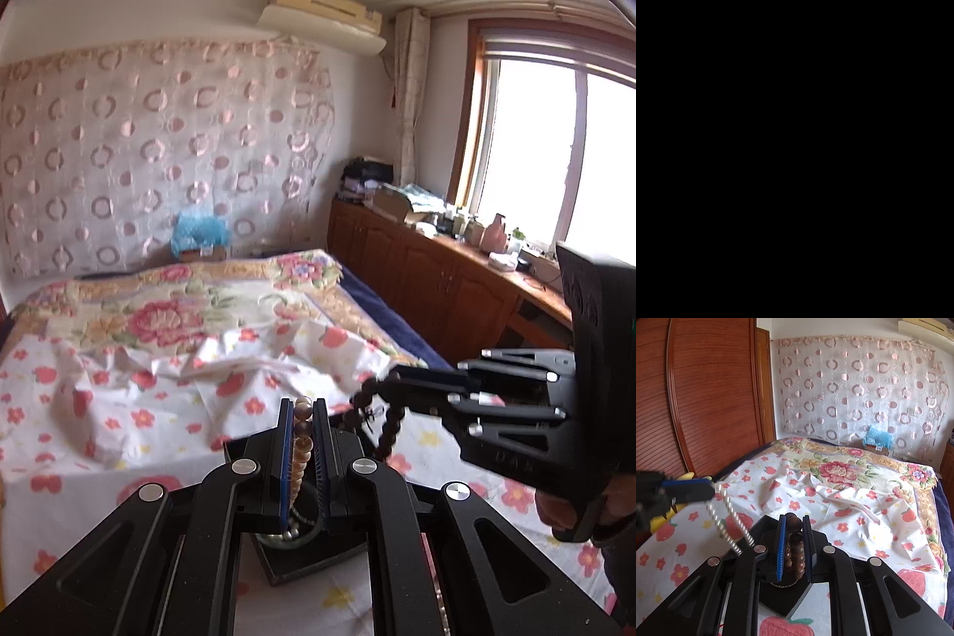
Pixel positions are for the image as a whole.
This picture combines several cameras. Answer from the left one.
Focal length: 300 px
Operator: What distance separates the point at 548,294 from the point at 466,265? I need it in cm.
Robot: 43.2 cm
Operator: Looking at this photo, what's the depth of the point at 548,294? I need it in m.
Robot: 1.088 m
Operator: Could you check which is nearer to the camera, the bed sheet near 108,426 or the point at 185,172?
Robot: The bed sheet near 108,426
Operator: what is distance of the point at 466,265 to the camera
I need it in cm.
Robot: 131.6 cm
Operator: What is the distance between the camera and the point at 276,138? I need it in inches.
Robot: 67.0 in
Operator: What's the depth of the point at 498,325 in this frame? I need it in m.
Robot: 1.207 m
